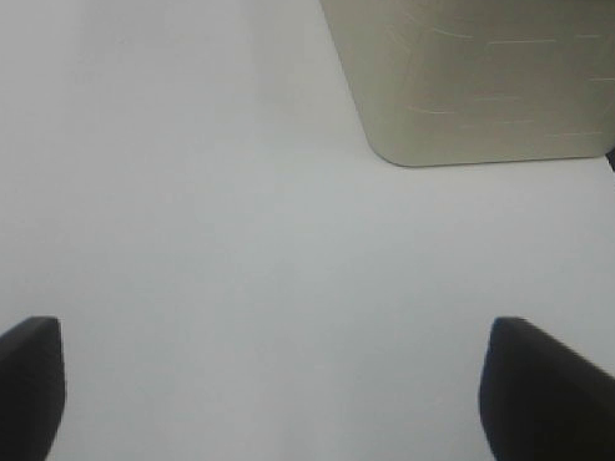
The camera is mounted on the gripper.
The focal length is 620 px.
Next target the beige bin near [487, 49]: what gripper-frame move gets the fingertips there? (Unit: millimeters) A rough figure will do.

Right by 137 millimetres; up by 22 millimetres; forward by 290 millimetres.

